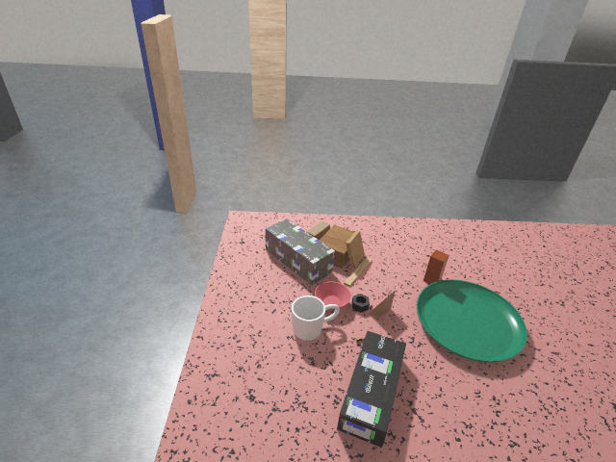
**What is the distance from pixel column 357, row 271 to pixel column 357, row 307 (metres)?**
approx. 0.13 m

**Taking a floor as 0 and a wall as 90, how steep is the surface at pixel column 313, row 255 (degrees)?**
approx. 1 deg

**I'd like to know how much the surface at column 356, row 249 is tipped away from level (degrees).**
approx. 72 deg

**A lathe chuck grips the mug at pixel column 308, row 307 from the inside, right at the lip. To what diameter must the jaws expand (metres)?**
approx. 0.07 m

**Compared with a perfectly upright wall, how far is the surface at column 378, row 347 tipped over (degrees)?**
approx. 90 deg

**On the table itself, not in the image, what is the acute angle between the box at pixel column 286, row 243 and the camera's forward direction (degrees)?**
approx. 45 deg

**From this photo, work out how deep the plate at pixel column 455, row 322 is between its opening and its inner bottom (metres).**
approx. 0.02 m

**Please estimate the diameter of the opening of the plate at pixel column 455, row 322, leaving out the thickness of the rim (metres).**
approx. 0.24 m

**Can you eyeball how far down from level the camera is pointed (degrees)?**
approx. 36 deg

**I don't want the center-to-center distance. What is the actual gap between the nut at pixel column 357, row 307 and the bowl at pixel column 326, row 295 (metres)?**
approx. 0.01 m

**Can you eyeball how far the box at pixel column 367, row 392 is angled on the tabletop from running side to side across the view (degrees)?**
approx. 69 deg

